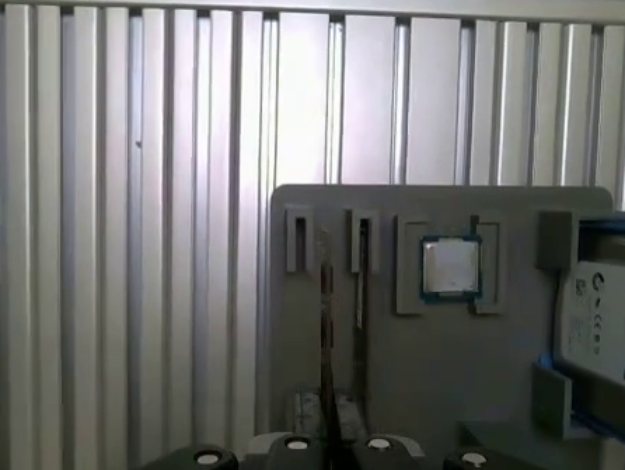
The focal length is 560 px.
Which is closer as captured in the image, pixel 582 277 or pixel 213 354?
pixel 582 277

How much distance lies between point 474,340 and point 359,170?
0.122 metres

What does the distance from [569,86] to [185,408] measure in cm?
30.1

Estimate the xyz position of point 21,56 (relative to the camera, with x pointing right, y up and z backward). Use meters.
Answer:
(-0.169, 0.104, -0.315)

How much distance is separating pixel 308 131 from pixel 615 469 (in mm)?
286

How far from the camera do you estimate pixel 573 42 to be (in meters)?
0.338

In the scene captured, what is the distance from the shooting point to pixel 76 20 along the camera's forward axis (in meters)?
0.316

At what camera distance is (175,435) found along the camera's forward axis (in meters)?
0.329

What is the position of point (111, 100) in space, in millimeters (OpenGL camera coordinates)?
(-118, 79, -320)

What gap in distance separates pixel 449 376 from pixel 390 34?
205 millimetres

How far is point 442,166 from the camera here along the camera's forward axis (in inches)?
13.18

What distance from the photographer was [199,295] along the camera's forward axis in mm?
328

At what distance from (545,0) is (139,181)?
262 millimetres

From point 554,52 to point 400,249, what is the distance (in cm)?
15.1

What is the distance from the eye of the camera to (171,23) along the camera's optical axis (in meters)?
0.321

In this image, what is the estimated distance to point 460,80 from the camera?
33.5 cm

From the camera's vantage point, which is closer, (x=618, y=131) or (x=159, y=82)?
(x=159, y=82)

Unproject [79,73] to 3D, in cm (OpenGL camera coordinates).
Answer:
(-13.6, 9.4, -31.8)

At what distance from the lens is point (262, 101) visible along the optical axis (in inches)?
12.84

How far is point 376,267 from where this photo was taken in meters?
0.319
